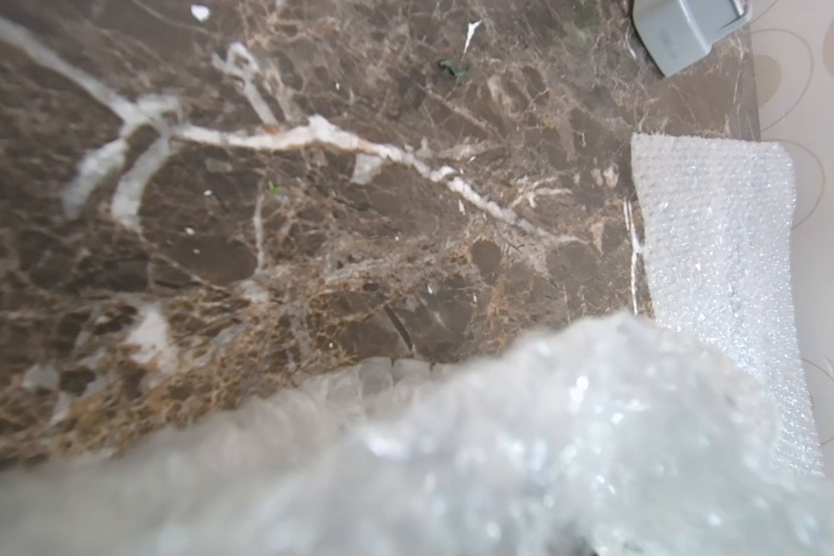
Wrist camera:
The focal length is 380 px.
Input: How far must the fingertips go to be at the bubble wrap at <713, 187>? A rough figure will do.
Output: approx. 0.32 m
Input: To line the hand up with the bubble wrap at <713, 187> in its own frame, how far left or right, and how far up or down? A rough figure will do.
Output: 0.23 m right and 0.03 m up
